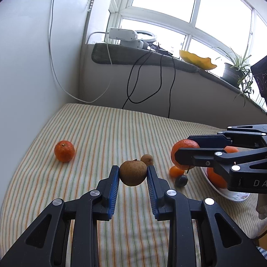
Between the striped cloth at (94, 135) and the brown kiwi at (133, 173), what's the distance? A rough figure will do.
=> Around 0.19 m.
Need depth of the dark plum at (181, 180) from the camera. A rough figure will do.
=> Around 0.19 m.
The brown kiwi at (133, 173) vs the striped cloth at (94, 135), which is nearer the lens?
=> The brown kiwi.
Tell me by how much point (97, 78) is farther from the camera than point (187, 148). A rough figure will do.
=> Around 0.32 m.
which is deeper the power strip at (122, 34) or the loose mandarin at (64, 151)
=> The power strip.
How far is point (28, 151) from where the picture was taken? A rough figure will do.
=> Around 0.19 m.
Along the viewing direction, how far away is point (130, 152)? A rough figure will do.
=> Around 0.25 m.
how far away is point (115, 144) from the camera in this shot
A rough figure will do.
=> Around 0.26 m.
